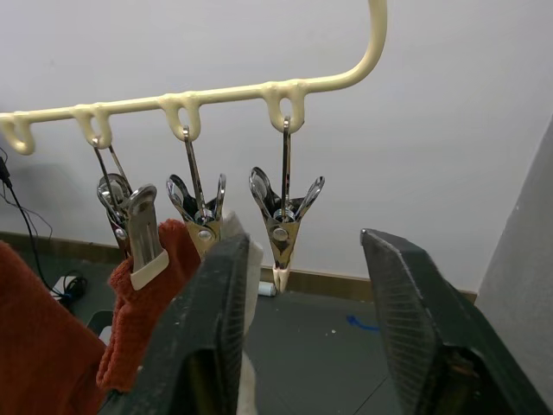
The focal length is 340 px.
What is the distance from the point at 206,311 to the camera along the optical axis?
66 millimetres

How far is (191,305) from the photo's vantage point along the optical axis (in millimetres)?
67

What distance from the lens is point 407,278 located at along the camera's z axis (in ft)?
0.240

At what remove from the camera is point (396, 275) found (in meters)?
0.078

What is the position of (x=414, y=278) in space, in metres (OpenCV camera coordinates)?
(0.029, 0.016, 0.072)

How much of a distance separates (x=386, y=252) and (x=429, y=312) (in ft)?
0.076

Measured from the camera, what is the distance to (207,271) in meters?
0.076

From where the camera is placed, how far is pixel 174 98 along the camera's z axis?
7.27 inches

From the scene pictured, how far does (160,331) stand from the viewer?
0.210ft

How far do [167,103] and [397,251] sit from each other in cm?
15.4

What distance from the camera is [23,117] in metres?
0.194

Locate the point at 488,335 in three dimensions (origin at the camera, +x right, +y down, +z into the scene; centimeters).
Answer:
(4.0, 2.5, 6.4)

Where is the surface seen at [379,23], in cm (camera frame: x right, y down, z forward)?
(4.6, -8.1, 15.0)

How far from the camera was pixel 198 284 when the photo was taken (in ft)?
0.239
